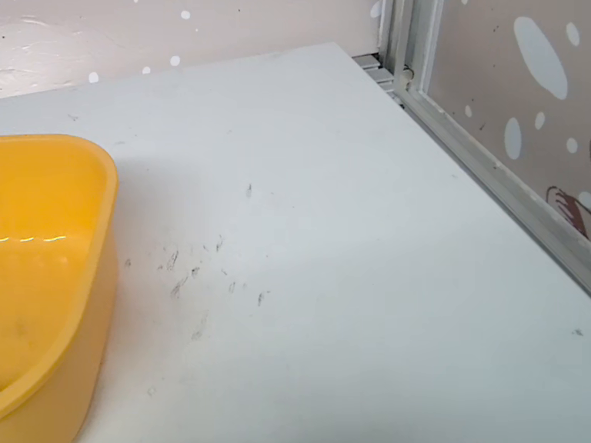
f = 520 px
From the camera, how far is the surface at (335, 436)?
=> 228 mm
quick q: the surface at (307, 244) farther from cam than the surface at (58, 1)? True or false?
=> false
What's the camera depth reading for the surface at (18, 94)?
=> 444 mm
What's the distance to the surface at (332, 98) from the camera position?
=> 436 mm
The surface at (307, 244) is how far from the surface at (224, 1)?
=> 280 mm
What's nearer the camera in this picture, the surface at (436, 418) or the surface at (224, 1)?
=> the surface at (436, 418)
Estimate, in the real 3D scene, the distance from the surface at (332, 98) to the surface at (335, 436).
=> 273 mm
